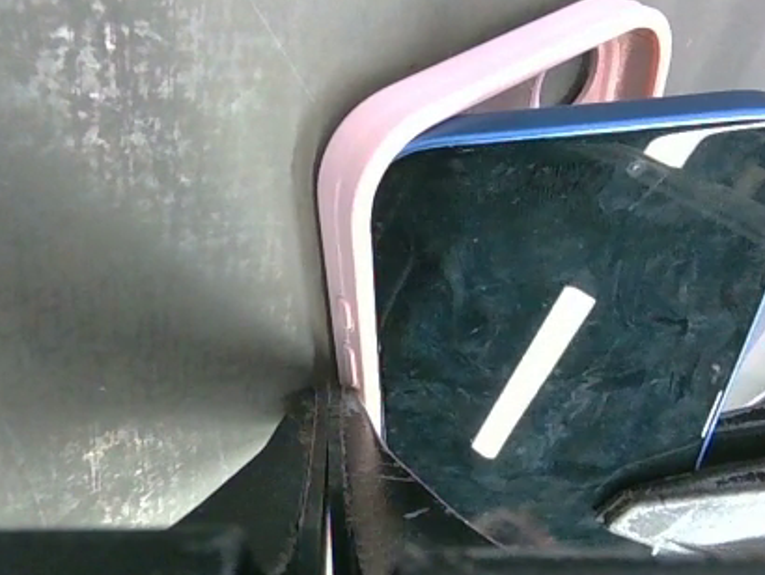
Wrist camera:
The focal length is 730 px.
- I'd like to know the width of the blue phone seen at (577, 256). I need it in centimetres. Roughly is fine.
- Side to side, the width of the blue phone seen at (577, 256) is about 7 centimetres.
- How far is the blue phone seen at (577, 256) away from the pink-cased phone seen at (622, 32)? I need it in centimetres. Roughly is fine.
- The Euclidean distance from the blue phone seen at (577, 256) to the pink-cased phone seen at (622, 32) measures 4 centimetres.
- What's the camera depth reading for the pink-cased phone seen at (622, 32)? I need it in centimetres. Roughly is fine.
- The distance between the lens and the pink-cased phone seen at (622, 32) is 13 centimetres.
